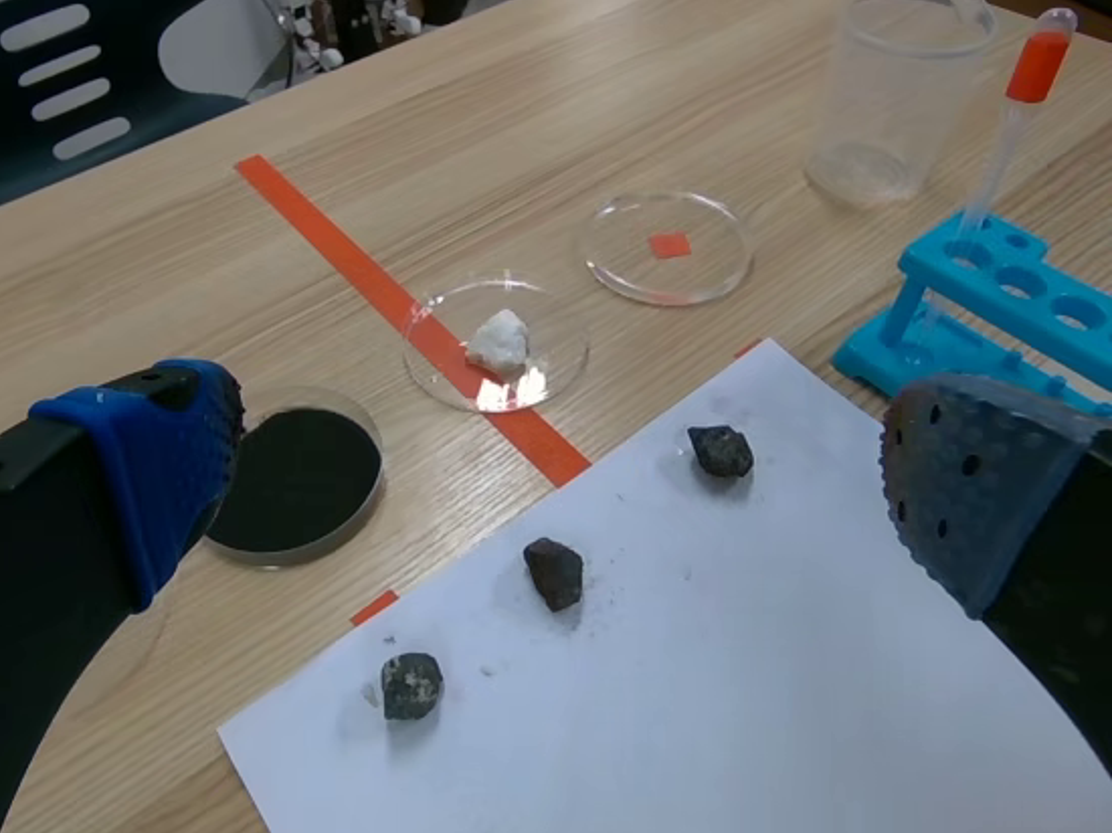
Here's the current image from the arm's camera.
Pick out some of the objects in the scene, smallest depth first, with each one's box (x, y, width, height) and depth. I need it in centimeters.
- dark gray rock: [382, 653, 61, 67], 26.7 cm
- dark gray rock: [524, 538, 58, 75], 29.7 cm
- blue test tube rack: [833, 214, 279, 202], 31.5 cm
- dark gray rock: [687, 425, 67, 52], 32.9 cm
- petri dish with black powder: [208, 388, 174, 180], 34.8 cm
- white rock: [467, 309, 61, 67], 38.1 cm
- clear glass petri dish: [404, 271, 186, 141], 39.4 cm
- clear glass petri dish: [576, 192, 176, 115], 43.7 cm

